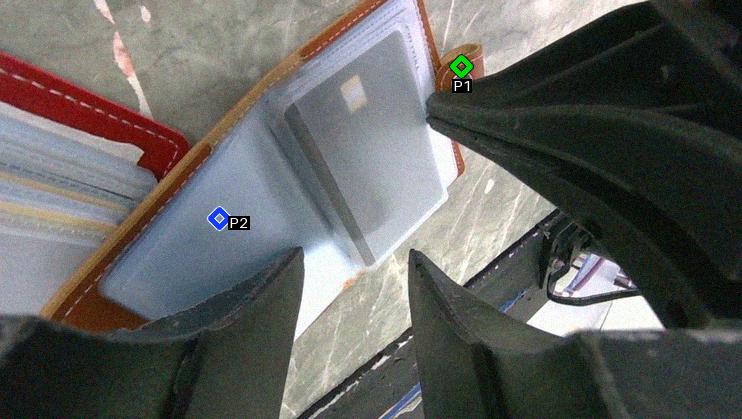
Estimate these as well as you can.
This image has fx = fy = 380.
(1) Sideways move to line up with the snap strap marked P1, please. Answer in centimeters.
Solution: Around 4.4 centimeters right.
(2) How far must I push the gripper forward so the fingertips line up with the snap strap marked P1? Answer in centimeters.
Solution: About 6.9 centimeters.
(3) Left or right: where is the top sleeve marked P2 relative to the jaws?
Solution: Should be left.
